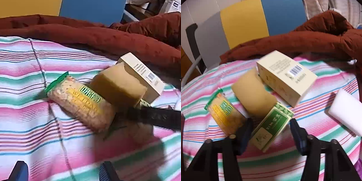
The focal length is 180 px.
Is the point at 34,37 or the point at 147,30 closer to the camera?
the point at 34,37

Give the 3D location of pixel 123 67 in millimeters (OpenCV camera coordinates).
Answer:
(56, -40, 302)

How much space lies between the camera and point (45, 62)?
1.065 feet

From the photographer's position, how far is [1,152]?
6.86 inches

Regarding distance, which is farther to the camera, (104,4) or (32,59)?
(104,4)

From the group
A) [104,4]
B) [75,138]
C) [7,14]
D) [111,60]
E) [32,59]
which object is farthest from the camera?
[104,4]

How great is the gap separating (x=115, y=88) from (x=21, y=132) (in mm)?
148

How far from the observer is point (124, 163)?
22.2 cm

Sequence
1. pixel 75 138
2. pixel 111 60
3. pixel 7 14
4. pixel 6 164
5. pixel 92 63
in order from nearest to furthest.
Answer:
pixel 6 164 < pixel 75 138 < pixel 92 63 < pixel 111 60 < pixel 7 14

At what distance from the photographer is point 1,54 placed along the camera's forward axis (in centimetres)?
30.2

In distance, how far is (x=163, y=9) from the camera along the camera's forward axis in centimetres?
106.2

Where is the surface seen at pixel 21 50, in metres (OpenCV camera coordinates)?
(-0.134, -0.082, 0.332)

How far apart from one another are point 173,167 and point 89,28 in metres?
0.34

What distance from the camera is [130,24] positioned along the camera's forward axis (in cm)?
51.9

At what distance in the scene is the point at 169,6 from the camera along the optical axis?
1015mm

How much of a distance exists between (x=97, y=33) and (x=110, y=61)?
0.07m

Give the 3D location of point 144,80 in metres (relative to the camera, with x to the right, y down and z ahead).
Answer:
(0.095, -0.019, 0.307)

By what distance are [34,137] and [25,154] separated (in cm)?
2.5

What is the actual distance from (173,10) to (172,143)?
42.08 inches

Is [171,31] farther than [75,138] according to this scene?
Yes

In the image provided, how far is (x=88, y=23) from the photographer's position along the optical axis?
0.52m

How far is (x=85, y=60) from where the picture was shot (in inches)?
14.74
